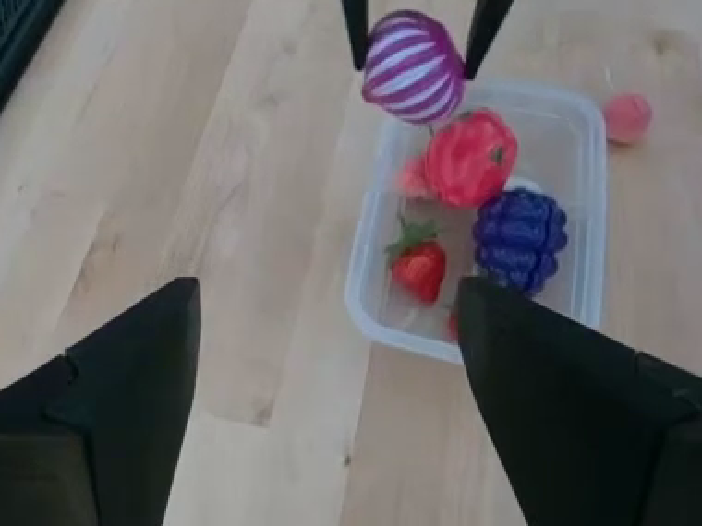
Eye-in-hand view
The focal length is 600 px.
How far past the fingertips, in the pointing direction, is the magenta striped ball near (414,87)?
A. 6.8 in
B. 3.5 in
A. 6.8 in
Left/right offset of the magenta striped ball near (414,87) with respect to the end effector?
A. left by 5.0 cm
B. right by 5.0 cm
B. right by 5.0 cm
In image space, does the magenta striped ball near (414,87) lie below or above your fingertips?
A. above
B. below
A. above
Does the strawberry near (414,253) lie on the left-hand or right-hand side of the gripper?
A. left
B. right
B. right
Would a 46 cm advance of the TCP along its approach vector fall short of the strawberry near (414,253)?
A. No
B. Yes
A. No
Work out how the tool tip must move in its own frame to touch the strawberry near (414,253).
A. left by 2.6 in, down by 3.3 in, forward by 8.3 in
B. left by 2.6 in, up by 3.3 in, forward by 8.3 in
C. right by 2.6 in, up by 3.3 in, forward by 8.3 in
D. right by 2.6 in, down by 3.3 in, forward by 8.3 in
D. right by 2.6 in, down by 3.3 in, forward by 8.3 in
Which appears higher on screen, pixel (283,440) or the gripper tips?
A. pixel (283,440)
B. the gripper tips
B. the gripper tips
